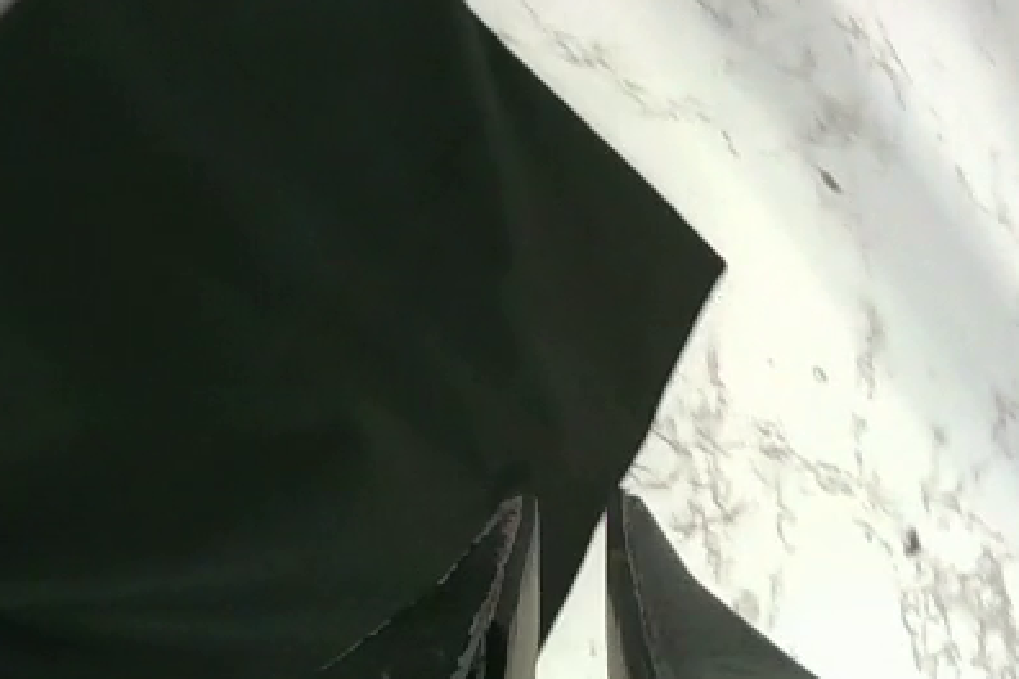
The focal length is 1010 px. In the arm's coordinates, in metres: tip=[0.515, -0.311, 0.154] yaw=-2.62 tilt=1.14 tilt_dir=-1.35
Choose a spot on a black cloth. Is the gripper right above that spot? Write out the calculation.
Black cloth: pixel (155, 356)
Spot straight below the gripper: (288, 538)
Error right in the image ≈ -0.035 m
Error up in the image ≈ 0.044 m
Image right, in the arm's axes = (cos(yaw), sin(yaw)) = (cos(-2.62), sin(-2.62)) = (-0.867, -0.498)
Image up, in the arm's axes = (-sin(yaw), cos(yaw)) = (0.498, -0.867)
Move = error right × image right + error up × image up = -0.035 × (-0.867, -0.498) + 0.044 × (0.498, -0.867) = (0.052, -0.021) m
Goal = tip + move = (0.515, -0.311) + (0.052, -0.021) = (0.567, -0.332) m
Distance to move = √(0.052² + (-0.021)²) = 0.056 m
Lined up (within 0.02 m)? 0.056 ≥ 0.02, so no
